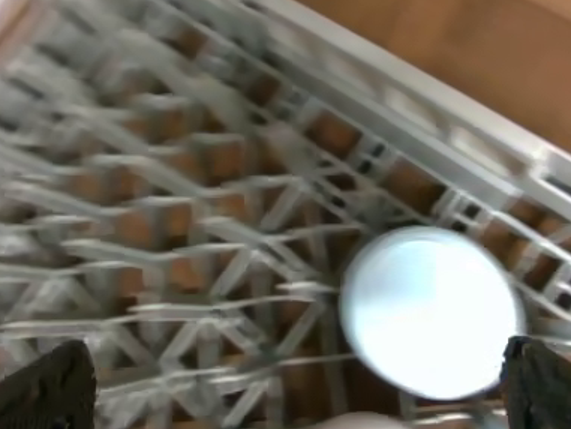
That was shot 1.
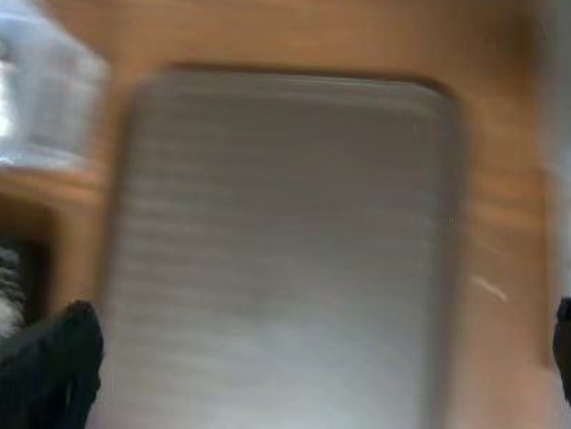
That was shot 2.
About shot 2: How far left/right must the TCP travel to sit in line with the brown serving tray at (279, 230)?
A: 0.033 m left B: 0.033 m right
A

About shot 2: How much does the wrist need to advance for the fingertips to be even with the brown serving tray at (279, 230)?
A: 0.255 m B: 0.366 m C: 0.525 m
A

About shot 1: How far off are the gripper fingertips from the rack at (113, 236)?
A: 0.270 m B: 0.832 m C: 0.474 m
A

